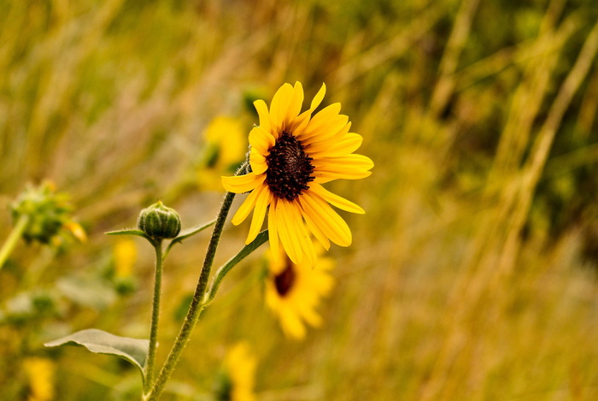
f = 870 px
Prompt: How far does the green leaf at (108, 345) lie from the point of view of this shot? (Unit: cm) Just the number.
Response: 35

Prompt: How far does the yellow sunflower at (299, 173) lie from the point of view of this shot? (Unit: cm) Just the number.
Response: 39

Prompt: How far does the flower disc florets at (288, 168) lie from the point of view of this shot? (Unit: cm) Just the number.
Response: 39

